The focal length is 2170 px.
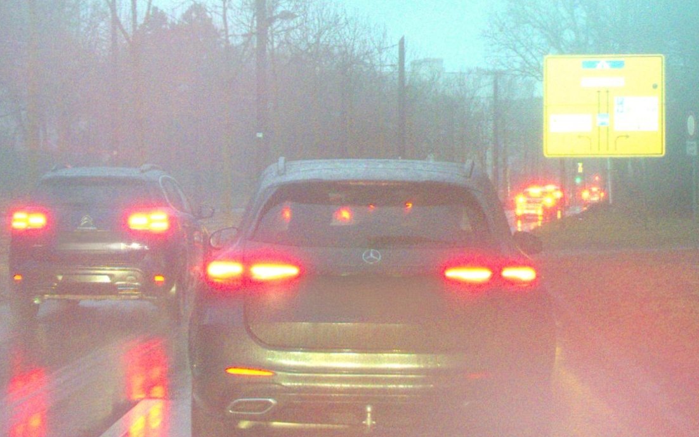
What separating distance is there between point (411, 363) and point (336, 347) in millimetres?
356

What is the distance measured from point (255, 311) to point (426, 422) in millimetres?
943

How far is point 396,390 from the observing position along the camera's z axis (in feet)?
33.2

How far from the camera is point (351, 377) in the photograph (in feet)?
33.1

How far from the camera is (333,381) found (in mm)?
10136

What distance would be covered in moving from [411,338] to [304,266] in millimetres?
603

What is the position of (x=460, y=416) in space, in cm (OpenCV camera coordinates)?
(51, 91, 1009)

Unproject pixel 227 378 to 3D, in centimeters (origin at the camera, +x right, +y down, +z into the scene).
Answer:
(-57, 74, 1015)

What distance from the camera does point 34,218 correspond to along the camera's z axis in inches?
873

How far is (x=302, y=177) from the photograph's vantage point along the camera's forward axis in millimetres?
10204

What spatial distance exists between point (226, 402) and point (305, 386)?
1.25 ft

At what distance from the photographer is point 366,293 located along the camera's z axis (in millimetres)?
10181

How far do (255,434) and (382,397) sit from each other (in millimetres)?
620

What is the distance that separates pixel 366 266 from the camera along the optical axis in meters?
10.2

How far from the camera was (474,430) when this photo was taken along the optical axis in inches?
397

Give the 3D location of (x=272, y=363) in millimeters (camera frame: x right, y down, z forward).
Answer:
(-360, 672, 10143)

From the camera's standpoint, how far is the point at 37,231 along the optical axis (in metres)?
22.2

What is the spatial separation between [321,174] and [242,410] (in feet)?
3.78
